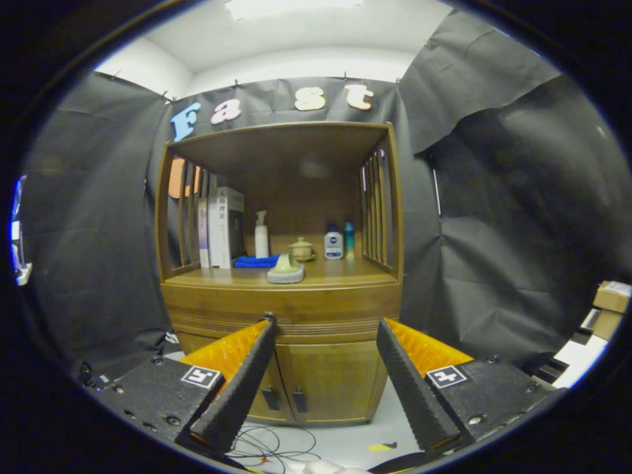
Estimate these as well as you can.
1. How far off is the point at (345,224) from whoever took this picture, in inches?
28.7 in.
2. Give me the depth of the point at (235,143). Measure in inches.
18.1 in.
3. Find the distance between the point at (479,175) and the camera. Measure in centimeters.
67.5 cm.
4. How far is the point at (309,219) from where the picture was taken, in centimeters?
75.1 cm.
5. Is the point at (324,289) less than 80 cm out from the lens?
Yes.
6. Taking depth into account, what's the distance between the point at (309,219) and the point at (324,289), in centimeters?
40.5 cm.
